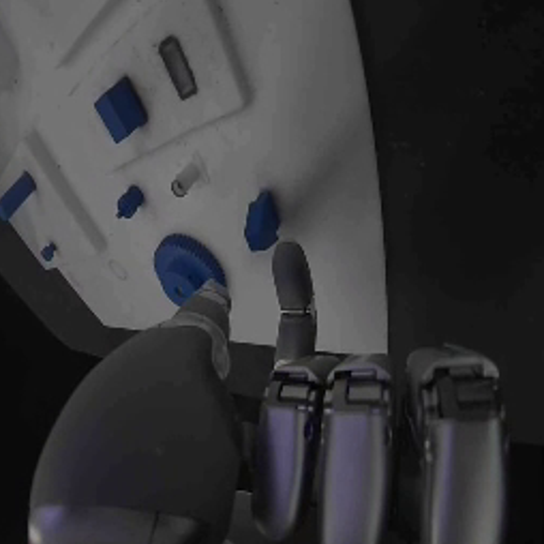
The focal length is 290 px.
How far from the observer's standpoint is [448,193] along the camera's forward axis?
0.13m

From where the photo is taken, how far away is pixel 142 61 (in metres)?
0.12

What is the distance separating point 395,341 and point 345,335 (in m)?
0.04

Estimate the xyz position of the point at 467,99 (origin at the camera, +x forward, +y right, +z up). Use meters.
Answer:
(0.101, 0.082, 0.060)

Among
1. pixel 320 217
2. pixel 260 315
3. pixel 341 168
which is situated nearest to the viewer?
pixel 341 168

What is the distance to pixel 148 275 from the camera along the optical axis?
0.26m

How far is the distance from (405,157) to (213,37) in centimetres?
9.4

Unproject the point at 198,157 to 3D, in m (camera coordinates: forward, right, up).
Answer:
(0.160, -0.041, 0.053)

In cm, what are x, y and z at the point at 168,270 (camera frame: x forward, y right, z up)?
(20.4, -7.6, 0.2)

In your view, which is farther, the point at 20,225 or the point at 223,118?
the point at 20,225

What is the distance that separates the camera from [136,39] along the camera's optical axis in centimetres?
11.5

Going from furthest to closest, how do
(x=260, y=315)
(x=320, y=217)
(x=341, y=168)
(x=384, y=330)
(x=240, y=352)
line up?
(x=240, y=352) > (x=260, y=315) > (x=384, y=330) > (x=320, y=217) > (x=341, y=168)

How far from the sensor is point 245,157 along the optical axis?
151 millimetres

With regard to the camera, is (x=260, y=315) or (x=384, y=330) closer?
(x=384, y=330)

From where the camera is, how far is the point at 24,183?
0.19 metres

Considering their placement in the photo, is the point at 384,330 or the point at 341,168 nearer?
the point at 341,168

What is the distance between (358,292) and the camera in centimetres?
17.9

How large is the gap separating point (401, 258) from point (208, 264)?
126mm

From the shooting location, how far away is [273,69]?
0.12 m

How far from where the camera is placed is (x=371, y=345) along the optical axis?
0.20 m

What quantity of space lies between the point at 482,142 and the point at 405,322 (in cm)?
10.8

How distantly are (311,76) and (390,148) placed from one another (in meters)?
0.04

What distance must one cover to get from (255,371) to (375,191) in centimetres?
21.7
